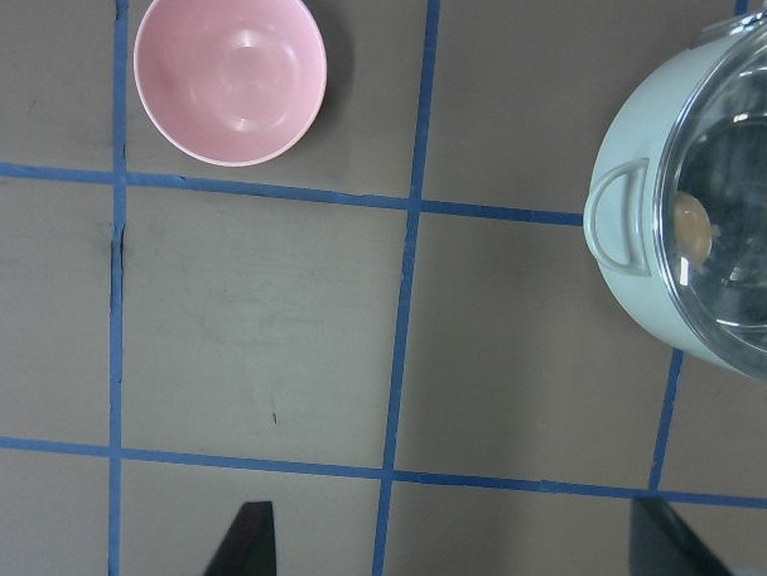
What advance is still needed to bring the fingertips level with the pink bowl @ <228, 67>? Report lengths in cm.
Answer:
31.4 cm.
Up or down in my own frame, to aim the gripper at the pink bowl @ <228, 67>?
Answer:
It's up.
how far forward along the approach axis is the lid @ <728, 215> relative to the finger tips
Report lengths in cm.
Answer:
29.6 cm from the fingertips.
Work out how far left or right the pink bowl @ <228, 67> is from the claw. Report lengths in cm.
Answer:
I'd say 14.7 cm left.
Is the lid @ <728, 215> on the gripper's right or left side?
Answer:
The lid @ <728, 215>? right.
